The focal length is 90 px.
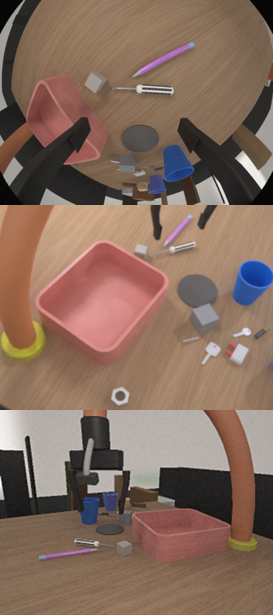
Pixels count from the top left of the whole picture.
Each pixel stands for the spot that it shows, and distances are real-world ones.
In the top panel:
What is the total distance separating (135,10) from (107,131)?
28.2 centimetres

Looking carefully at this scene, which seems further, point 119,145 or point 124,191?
point 124,191

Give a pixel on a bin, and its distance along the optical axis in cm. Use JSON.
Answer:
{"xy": [56, 123], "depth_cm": 22.5}

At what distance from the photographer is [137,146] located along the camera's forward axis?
23.9 cm

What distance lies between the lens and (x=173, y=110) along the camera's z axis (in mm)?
202

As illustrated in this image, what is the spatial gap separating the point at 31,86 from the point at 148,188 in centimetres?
200.7

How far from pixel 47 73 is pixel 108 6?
0.230 m

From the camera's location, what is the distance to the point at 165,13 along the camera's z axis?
125mm

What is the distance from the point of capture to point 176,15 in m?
0.124

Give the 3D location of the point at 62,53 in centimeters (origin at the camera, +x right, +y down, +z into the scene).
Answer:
(-17.7, -11.6, 15.5)

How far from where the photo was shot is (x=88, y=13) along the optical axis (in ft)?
0.400

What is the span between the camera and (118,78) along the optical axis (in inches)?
7.06

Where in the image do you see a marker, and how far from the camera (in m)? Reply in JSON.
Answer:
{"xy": [164, 59], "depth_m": 0.153}

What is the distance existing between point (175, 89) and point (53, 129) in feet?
1.318

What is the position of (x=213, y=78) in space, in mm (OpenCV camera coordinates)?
(187, -57, 170)

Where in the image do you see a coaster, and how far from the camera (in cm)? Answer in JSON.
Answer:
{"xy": [140, 138], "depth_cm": 22.8}

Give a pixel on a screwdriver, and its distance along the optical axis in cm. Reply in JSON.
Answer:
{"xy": [150, 89], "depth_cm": 16.8}

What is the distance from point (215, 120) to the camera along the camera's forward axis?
0.700ft

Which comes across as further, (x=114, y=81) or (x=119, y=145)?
(x=119, y=145)

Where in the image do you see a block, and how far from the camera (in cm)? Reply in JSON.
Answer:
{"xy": [127, 162], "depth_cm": 22.7}

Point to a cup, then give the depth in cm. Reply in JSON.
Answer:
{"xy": [175, 164], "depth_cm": 17.5}

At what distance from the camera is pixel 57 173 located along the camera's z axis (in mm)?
317

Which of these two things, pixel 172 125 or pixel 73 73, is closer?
pixel 73 73
